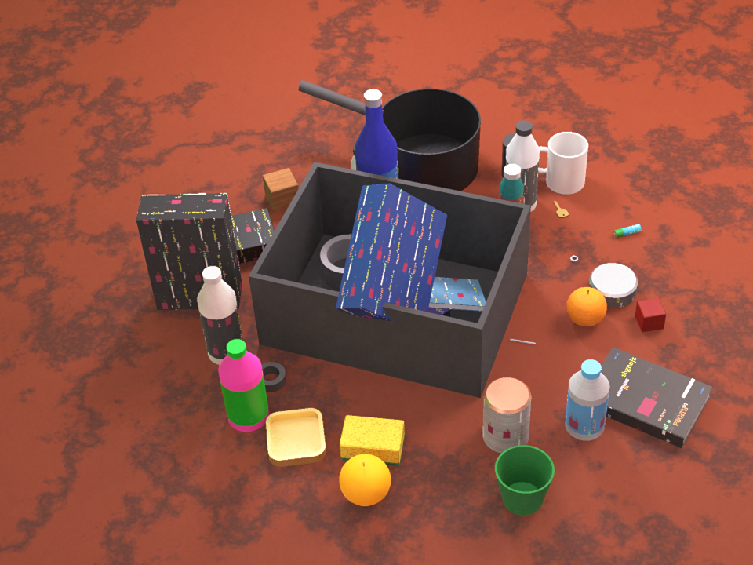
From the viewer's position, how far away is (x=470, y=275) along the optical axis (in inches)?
94.65

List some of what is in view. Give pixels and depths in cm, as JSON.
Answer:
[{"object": "pot", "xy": [426, 133], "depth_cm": 268.2}, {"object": "bottle", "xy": [218, 314], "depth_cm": 219.1}]

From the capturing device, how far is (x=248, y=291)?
2.40 m

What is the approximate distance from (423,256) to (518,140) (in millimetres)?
348

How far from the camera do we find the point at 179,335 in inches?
91.94

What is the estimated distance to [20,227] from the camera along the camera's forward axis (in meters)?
2.55

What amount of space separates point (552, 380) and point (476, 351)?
177mm

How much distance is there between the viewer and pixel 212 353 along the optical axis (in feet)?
7.45

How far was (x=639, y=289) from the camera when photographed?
2.37m

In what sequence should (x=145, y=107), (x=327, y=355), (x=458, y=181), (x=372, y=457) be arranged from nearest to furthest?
(x=372, y=457) < (x=327, y=355) < (x=458, y=181) < (x=145, y=107)

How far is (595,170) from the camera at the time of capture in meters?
2.59

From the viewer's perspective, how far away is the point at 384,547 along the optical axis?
201.4cm

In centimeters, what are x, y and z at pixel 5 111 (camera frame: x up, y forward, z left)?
(36.0, 280.1, 78.1)

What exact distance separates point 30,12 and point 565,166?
1.34m

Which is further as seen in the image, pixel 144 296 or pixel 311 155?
pixel 311 155

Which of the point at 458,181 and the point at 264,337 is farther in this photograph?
the point at 458,181

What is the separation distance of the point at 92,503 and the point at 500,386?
0.67 metres

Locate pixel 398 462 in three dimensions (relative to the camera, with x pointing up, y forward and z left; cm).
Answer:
(-28.6, 211.2, -3.4)
